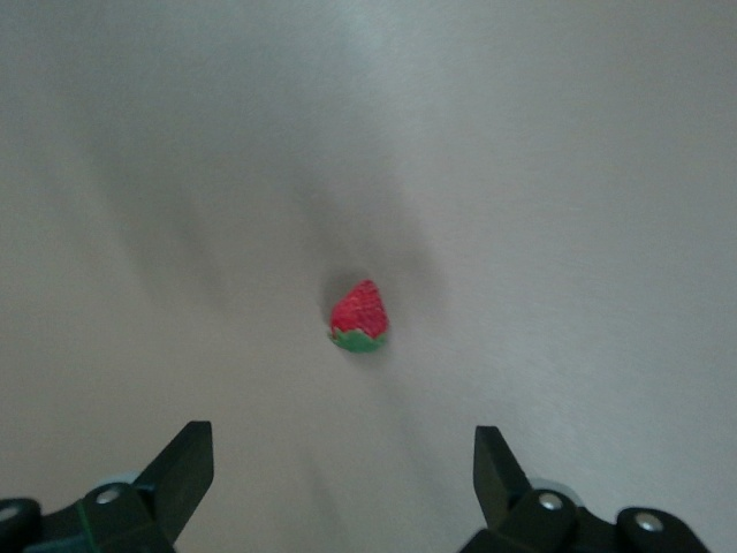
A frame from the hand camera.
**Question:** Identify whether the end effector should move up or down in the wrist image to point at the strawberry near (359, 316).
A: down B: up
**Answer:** B

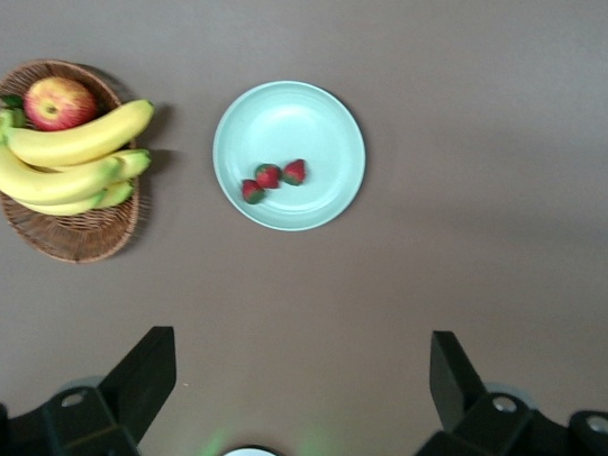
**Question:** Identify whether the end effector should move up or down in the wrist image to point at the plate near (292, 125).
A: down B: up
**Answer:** B

